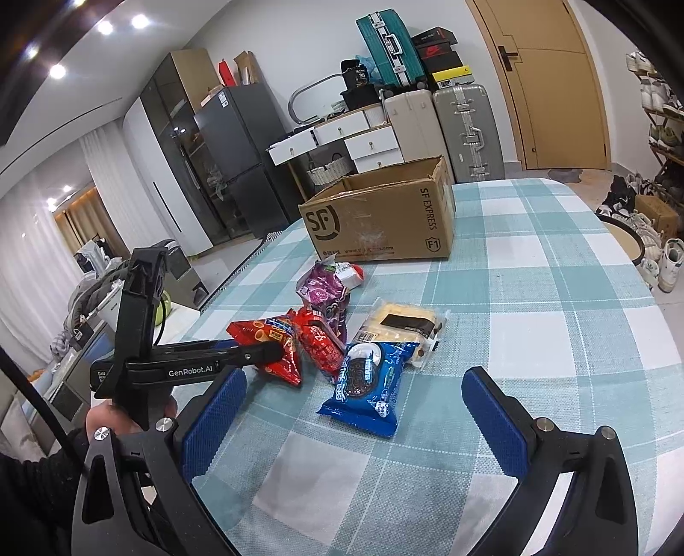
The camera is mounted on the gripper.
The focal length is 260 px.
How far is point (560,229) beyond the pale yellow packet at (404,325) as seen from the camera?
5.3 centimeters

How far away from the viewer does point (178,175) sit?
249.8 centimeters

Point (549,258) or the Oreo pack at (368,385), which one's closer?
The Oreo pack at (368,385)

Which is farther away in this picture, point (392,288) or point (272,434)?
Point (392,288)

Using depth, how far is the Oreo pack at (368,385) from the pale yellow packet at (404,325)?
7.6 centimeters

